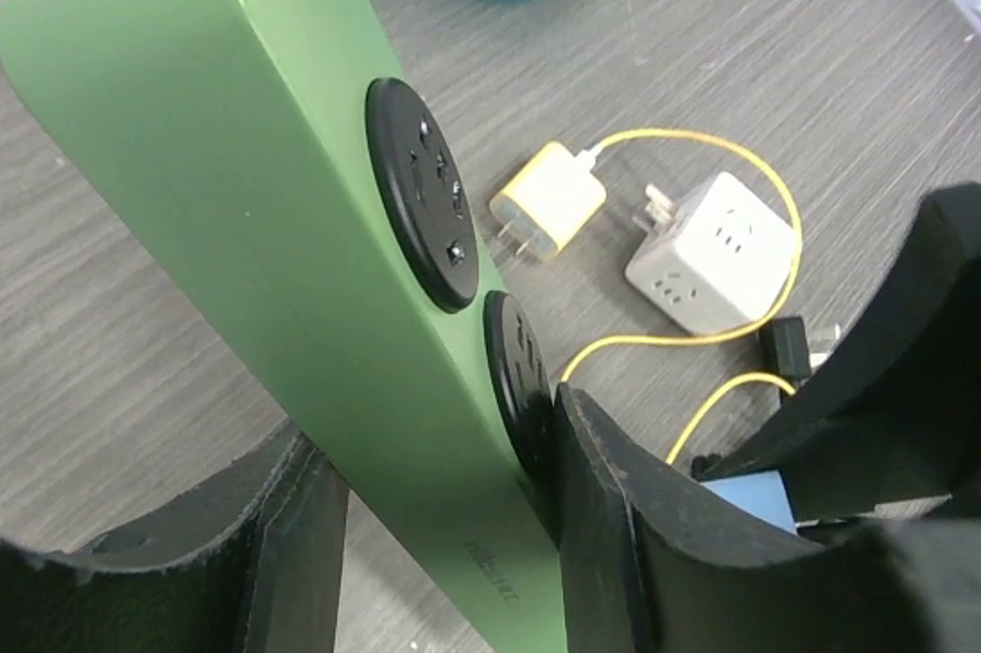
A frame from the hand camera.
How far off is the socket @ (x=422, y=192) from whoever took this picture? -> 9.7 cm
Looking at the picture, what's the actual width of the plug @ (x=555, y=196)? -> 4.0 cm
